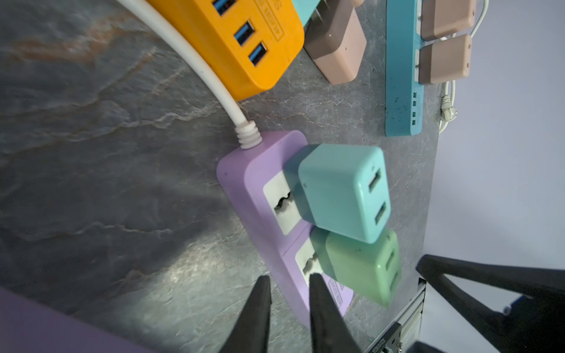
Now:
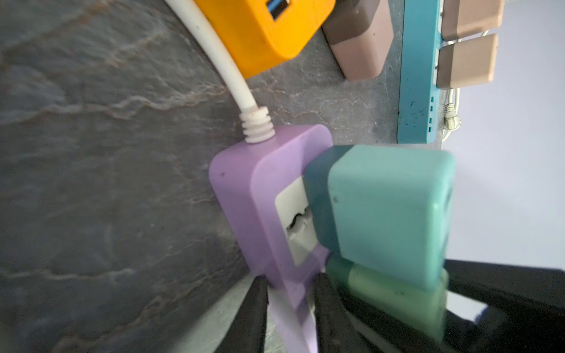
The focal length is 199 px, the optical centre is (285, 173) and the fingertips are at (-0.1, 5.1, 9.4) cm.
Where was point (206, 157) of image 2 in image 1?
[217, 153]
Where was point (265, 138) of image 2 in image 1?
[254, 144]
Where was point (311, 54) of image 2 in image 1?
[296, 68]
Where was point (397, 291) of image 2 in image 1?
[356, 248]
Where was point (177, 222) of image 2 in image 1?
[198, 199]
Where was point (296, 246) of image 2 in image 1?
[283, 221]
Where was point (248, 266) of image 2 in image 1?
[249, 235]
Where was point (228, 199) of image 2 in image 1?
[230, 191]
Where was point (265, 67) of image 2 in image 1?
[252, 94]
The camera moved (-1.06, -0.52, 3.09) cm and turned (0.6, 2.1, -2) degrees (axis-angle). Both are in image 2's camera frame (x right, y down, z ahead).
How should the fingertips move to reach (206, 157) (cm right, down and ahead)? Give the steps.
In image 1: (217, 153)
Lens distortion: small
With the camera's turn undone = (217, 153) rotated by (-0.6, -2.1, 2) degrees = (210, 152)
Shift in y = 152 - 157 = -5 px, too small to triangulate
Depth by eye ≈ 8.4 cm
Right of the camera = (x - centre x) * depth / focal length = (206 - 285) * 8.4 / 199 = -3.3 cm
Down from the camera = (y - centre y) * depth / focal length = (157 - 173) * 8.4 / 199 = -0.7 cm
Offset = (right, down, depth) - fingertips = (-3.3, -0.7, 8.4) - (-0.1, 5.1, 9.4) = (-3.2, -5.8, -1.0) cm
Between the fingers? no
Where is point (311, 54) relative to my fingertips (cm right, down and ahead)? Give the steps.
In image 1: (296, 68)
Lens distortion: small
With the camera's turn undone = (296, 68) rotated by (-0.6, -2.1, 2) degrees = (292, 71)
Shift in x = 292 - 311 = -19 px
Pixels from centre = 292 - 285 = 7 px
Depth = (focal length * move right - pixels from centre * move ahead) / shift = (199 * (-1.06) - 7 * 3.09) / (-19) = (-210.94 - 21.63) / (-19) = -232.57 / (-19) = 12.2 cm
Right of the camera ≈ 1.6 cm
Down from the camera ≈ -6.8 cm
Offset = (right, down, depth) - fingertips = (1.6, -6.8, 12.2) - (-0.1, 5.1, 9.4) = (1.7, -11.9, 2.8) cm
Between the fingers? no
